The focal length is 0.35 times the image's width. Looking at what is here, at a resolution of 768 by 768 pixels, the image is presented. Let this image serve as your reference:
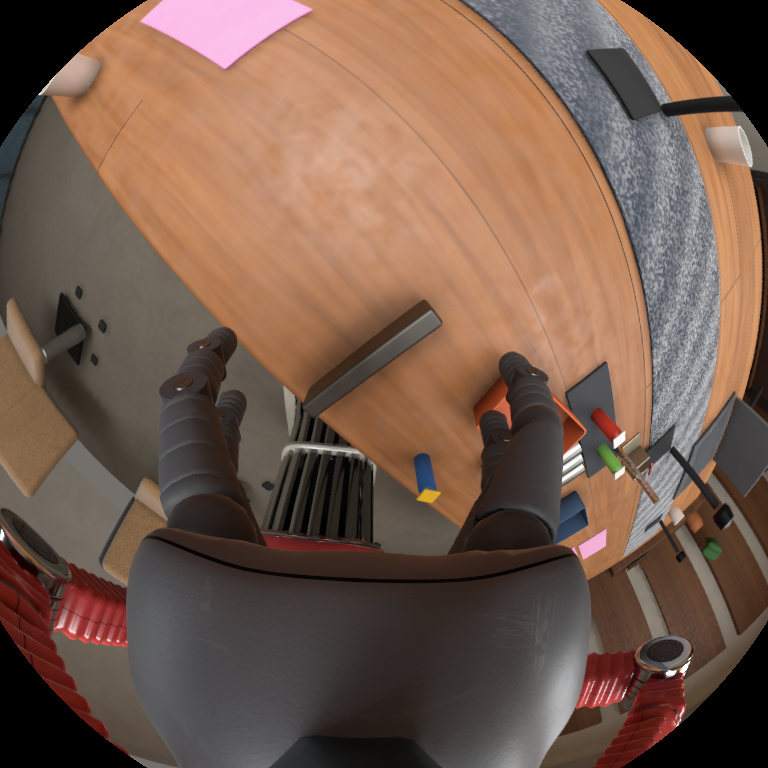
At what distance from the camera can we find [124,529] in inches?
32.58

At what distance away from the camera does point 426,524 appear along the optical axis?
5.954ft

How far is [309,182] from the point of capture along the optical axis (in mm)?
215

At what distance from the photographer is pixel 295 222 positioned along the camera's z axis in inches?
9.28

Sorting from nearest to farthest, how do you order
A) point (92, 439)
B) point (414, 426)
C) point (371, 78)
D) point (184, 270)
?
point (371, 78) < point (184, 270) < point (414, 426) < point (92, 439)

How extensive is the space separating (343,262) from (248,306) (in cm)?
12.1

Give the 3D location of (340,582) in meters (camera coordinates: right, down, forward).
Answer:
(-0.005, 0.024, 0.027)

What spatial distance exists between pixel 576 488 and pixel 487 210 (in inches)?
23.93

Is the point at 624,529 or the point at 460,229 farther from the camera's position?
the point at 624,529

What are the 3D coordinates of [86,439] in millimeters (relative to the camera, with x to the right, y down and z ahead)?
(-2822, 526, 1416)

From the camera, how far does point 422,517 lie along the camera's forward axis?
5.770 ft

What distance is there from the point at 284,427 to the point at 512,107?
1.42 meters

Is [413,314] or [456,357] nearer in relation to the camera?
[413,314]

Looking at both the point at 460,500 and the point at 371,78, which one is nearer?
the point at 371,78

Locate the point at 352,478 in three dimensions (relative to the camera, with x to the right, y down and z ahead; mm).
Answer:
(-73, 220, 605)

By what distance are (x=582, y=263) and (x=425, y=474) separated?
0.35 m

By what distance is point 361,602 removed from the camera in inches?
0.95

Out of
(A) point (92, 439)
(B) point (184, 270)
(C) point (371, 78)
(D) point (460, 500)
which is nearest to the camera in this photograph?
(C) point (371, 78)

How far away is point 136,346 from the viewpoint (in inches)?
40.69

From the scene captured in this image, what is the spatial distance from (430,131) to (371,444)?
0.40 meters

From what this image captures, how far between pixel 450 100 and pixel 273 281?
282 millimetres

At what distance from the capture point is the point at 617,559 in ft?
3.62

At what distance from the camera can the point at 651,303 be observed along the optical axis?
0.875 feet
